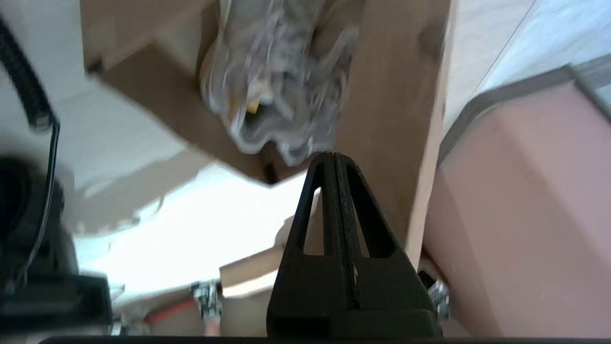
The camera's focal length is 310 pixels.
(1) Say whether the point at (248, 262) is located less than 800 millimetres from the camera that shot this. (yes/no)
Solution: No.
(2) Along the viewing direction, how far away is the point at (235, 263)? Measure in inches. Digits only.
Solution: 48.7
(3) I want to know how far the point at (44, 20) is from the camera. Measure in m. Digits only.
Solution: 0.337
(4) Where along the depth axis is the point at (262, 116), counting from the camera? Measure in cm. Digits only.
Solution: 38.2
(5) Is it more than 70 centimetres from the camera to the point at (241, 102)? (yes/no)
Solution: No.
